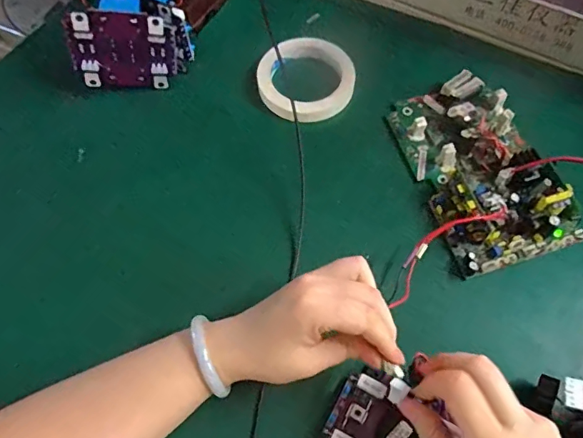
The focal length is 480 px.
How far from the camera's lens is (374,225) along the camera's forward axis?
1.459ft

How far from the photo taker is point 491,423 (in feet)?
0.897

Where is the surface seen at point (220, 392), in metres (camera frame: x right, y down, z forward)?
(-0.051, 0.125, 0.345)

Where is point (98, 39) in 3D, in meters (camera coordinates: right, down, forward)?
(-0.189, -0.176, 0.473)

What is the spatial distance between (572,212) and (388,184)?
166 millimetres

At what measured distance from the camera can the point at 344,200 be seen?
1.487ft

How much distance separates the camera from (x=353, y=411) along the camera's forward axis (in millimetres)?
360

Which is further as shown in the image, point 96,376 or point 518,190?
point 518,190

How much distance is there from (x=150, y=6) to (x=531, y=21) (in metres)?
0.389

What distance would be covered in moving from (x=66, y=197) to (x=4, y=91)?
13.1cm

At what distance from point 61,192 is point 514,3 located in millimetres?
546

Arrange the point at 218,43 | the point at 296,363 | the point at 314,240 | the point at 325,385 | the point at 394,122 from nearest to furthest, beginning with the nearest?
1. the point at 296,363
2. the point at 325,385
3. the point at 314,240
4. the point at 394,122
5. the point at 218,43

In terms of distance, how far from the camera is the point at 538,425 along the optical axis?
0.284 m

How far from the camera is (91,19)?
1.490 ft

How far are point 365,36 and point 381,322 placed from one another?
1.234 ft

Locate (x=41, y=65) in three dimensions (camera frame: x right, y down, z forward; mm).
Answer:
(-275, -169, 530)

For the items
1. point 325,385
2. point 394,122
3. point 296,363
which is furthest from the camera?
point 394,122

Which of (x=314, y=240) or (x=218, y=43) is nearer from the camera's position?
(x=314, y=240)

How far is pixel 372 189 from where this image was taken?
0.459m

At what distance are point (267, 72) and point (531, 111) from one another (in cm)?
29.9

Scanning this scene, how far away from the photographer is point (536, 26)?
0.487m

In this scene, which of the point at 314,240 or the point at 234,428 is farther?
the point at 314,240

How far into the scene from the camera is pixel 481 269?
41.6cm
